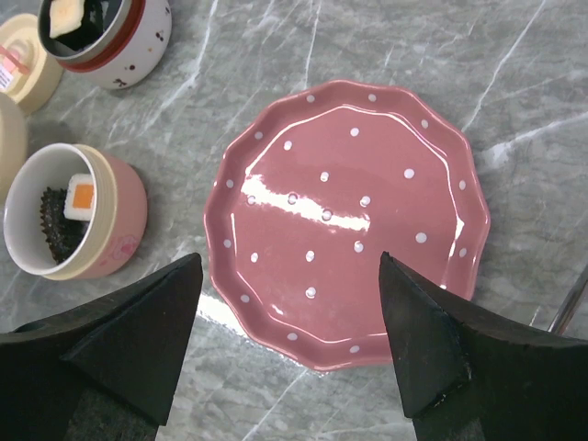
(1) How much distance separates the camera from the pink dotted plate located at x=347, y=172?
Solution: That's 25.8 cm.
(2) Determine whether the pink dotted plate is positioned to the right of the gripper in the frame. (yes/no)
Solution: yes
